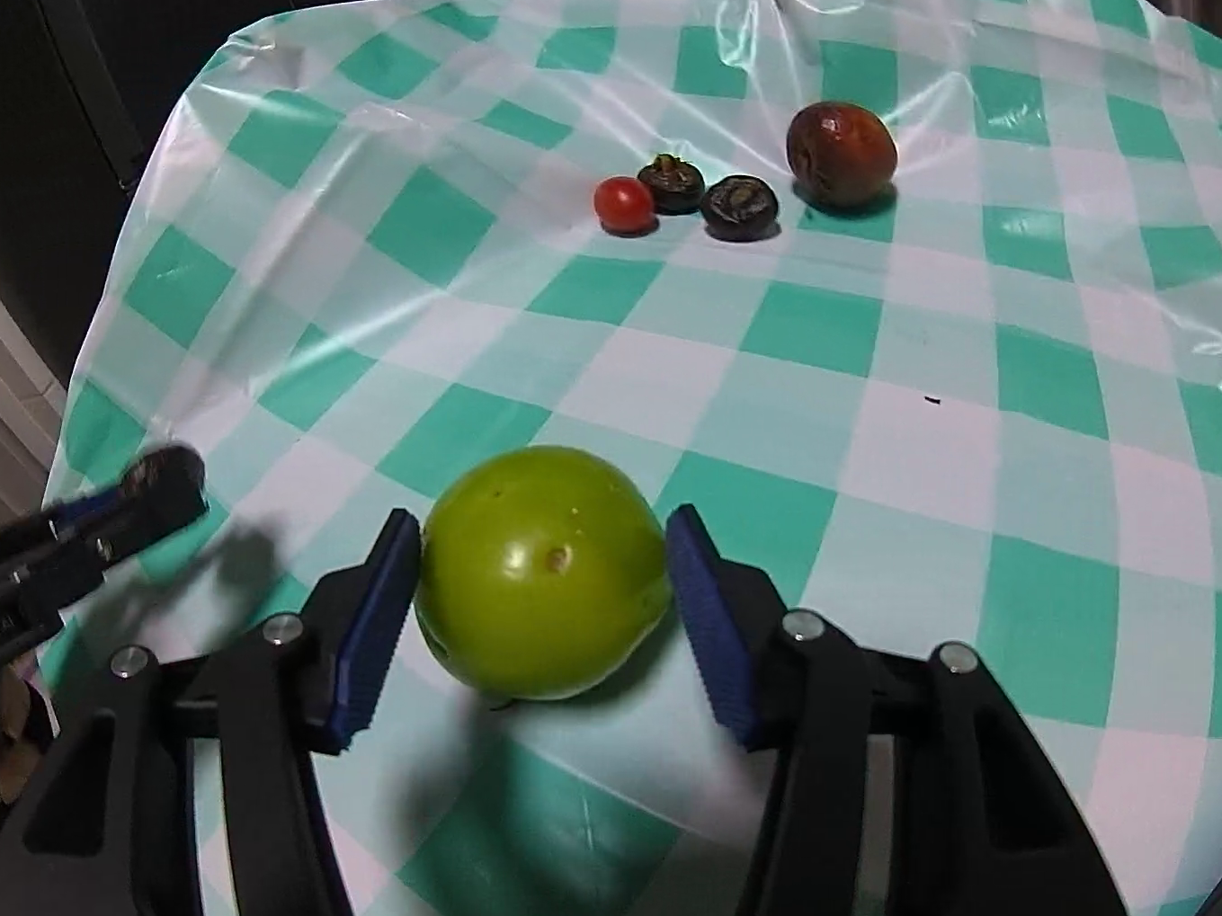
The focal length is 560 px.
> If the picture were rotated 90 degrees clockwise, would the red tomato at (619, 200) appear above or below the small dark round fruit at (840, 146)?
above
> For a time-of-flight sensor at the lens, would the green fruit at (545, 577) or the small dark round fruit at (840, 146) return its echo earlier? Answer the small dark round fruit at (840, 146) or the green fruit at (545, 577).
the green fruit
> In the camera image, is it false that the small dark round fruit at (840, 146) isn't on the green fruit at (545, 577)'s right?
yes
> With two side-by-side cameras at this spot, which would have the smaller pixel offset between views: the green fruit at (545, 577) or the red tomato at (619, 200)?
the red tomato
